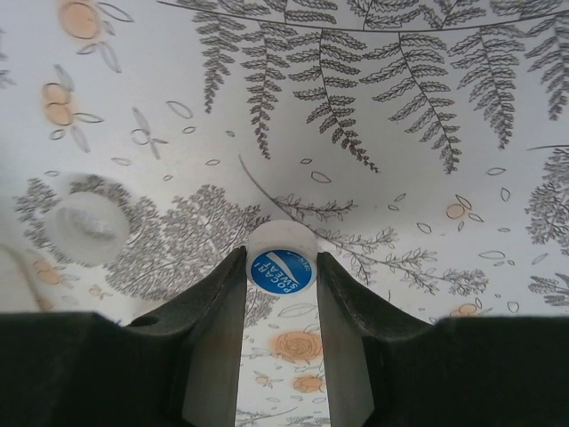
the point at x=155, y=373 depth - 0.053 m
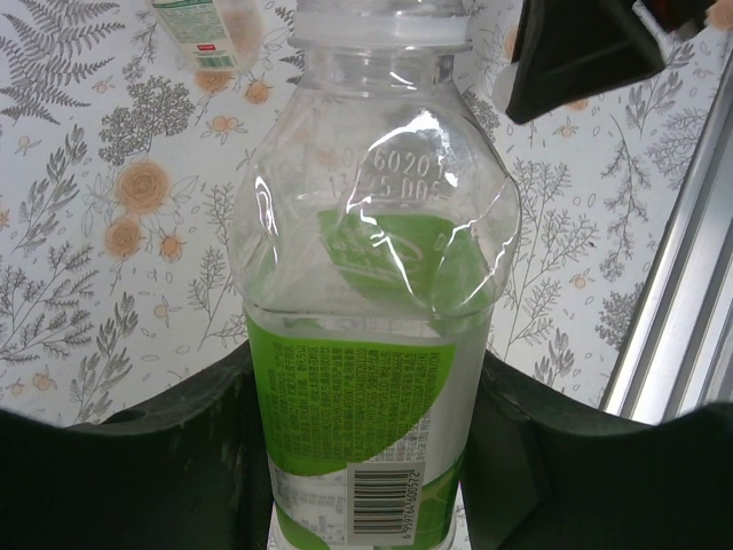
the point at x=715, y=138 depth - 0.345 m
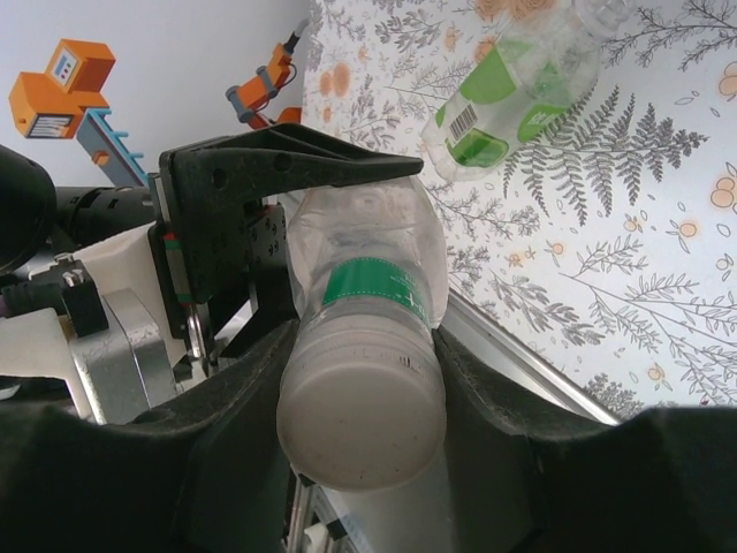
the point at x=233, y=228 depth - 0.204 m
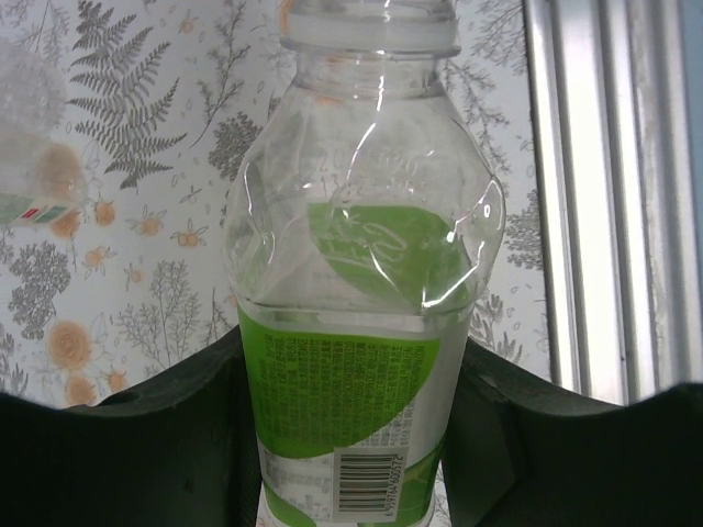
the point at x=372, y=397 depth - 0.087 m
